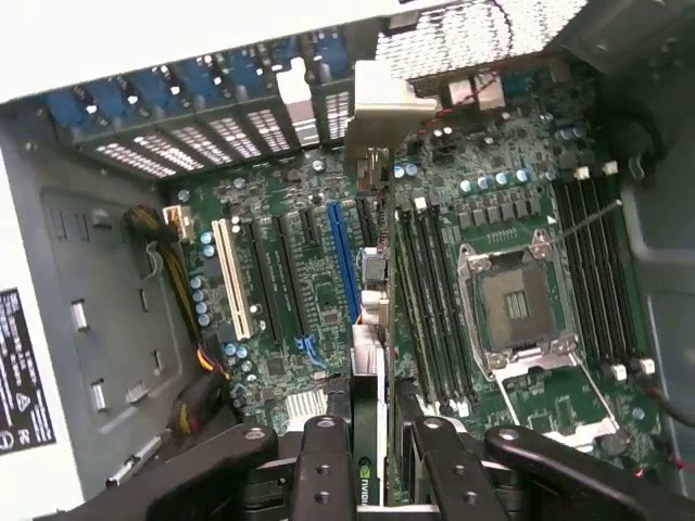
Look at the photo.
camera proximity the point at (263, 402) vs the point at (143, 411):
the point at (143, 411)
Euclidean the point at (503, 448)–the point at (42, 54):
0.204m
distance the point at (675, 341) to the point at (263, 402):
0.292m
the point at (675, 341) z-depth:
0.289m
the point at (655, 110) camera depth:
0.267m
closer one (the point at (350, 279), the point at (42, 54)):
the point at (42, 54)
